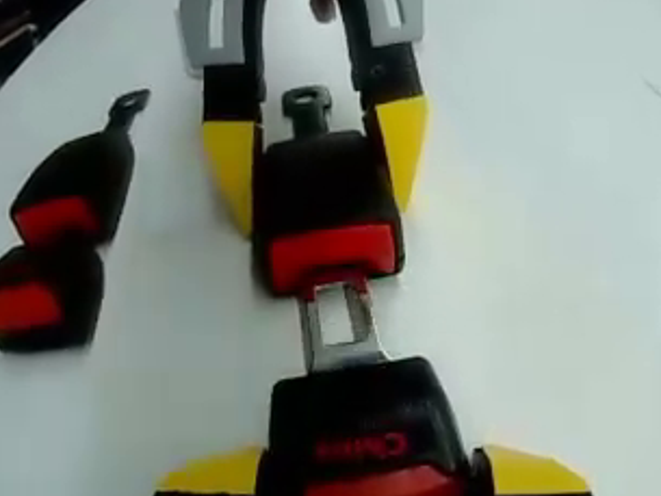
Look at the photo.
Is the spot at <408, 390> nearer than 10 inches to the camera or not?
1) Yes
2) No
1
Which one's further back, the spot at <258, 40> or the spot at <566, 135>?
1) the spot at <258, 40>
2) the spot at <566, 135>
2
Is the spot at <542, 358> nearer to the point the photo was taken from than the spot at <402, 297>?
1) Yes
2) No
1
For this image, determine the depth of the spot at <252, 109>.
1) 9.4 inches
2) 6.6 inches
2
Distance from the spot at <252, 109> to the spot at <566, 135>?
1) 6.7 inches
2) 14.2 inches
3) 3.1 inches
1
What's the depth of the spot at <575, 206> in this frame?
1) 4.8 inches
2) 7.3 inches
2
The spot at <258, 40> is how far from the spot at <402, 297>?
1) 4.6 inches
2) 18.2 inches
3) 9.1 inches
1
